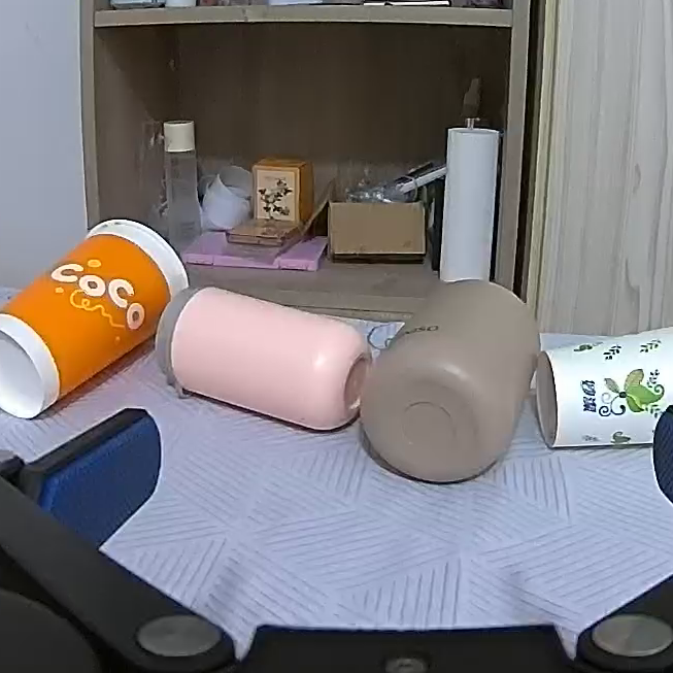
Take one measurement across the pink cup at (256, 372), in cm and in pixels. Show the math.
Real size ≈ 6.1 cm
Endpoints: (248, 412), (273, 302)
Size in the image = √((273 - 248)² + (412 - 302)²) = 113 px
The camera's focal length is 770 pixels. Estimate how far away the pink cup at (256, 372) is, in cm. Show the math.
Distance from the camera = focal length · real size / size in the image = 770 · 6.1 / 113 = 41.6 cm
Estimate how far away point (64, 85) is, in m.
1.148
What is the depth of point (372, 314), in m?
0.799
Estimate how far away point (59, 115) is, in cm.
116.2
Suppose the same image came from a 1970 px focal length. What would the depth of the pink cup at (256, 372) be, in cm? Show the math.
Distance from the camera = focal length · real size / size in the image = 1970 · 6.1 / 113 = 106.3 cm
